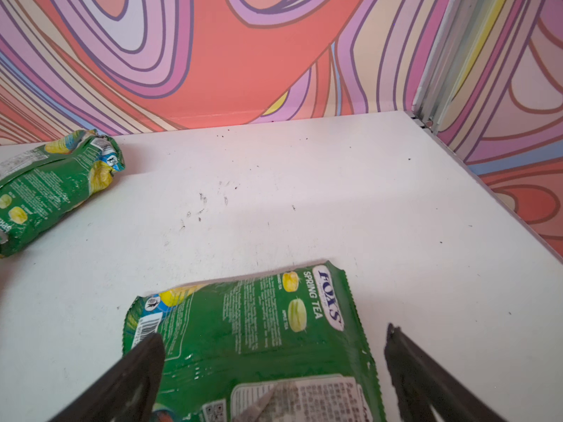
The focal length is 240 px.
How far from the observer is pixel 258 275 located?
0.643 feet

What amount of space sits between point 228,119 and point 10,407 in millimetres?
379

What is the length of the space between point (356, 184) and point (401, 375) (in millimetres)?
207

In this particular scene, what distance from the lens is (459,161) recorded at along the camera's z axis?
11.94 inches

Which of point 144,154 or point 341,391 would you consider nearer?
point 341,391

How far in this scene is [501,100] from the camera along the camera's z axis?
1.009ft

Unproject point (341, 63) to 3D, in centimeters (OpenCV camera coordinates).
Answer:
(9.2, -21.3, 36.8)

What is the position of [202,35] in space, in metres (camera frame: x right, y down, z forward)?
(-0.112, -0.232, 0.329)

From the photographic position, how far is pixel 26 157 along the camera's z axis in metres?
0.258

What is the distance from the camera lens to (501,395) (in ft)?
0.472

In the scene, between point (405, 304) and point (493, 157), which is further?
point (493, 157)

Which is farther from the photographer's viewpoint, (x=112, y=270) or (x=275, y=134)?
(x=275, y=134)

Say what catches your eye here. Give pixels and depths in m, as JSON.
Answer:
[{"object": "green packet", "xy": [238, 321], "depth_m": 0.143}]

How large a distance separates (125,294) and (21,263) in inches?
4.51

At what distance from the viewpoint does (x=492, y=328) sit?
0.554ft

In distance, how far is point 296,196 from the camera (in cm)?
26.0

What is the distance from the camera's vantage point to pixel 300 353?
12.7 centimetres

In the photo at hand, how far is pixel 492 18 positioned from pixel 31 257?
1.889 feet
